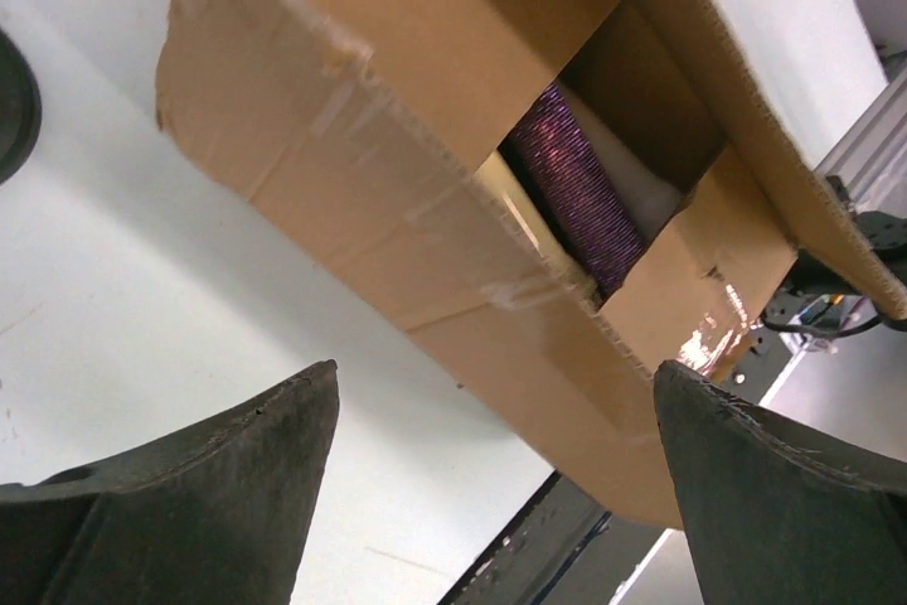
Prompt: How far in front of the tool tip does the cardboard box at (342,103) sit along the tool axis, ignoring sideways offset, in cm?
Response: approx. 8 cm

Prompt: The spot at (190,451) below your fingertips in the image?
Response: yes

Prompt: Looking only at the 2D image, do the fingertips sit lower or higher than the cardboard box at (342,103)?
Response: lower

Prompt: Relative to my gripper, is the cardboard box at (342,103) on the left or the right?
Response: left

